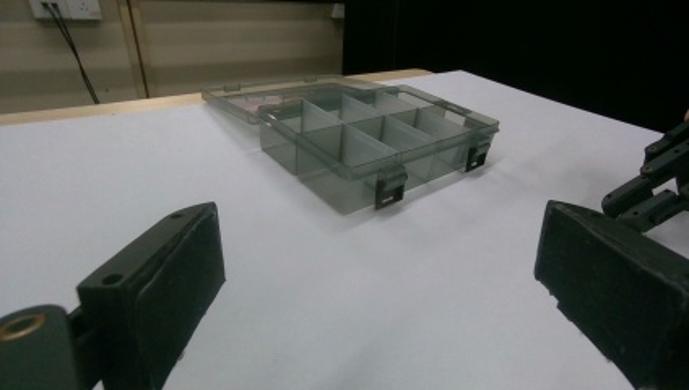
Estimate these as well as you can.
The point at column 554, row 83 appears at a camera distance of one thousand nineteen millimetres.
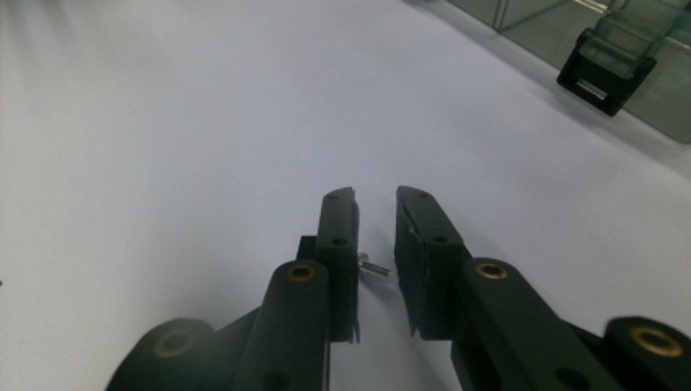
The point at column 530, row 88 appears at a camera distance of one hundred fifty-nine millimetres.
